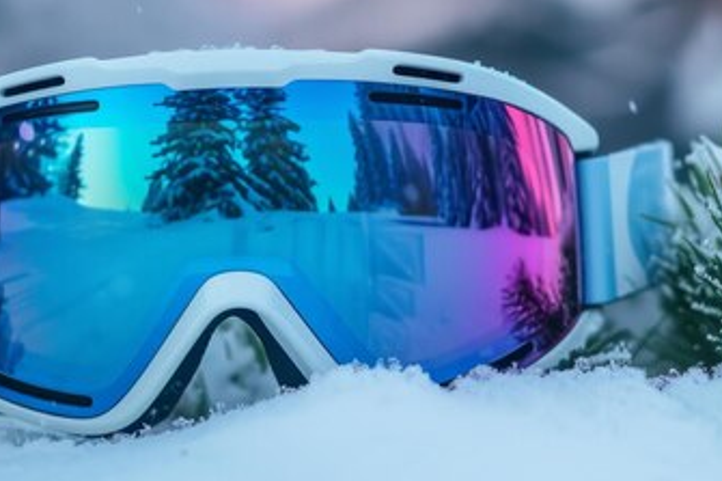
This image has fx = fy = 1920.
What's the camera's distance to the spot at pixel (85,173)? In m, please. 0.460m.
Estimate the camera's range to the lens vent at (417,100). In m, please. 0.460m.
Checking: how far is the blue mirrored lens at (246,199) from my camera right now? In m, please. 0.457m.
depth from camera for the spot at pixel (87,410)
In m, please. 0.462m.
